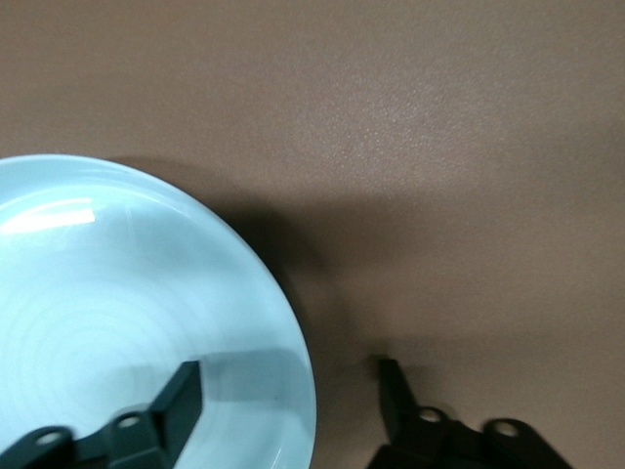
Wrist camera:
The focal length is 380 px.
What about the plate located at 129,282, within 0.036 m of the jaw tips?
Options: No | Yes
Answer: No
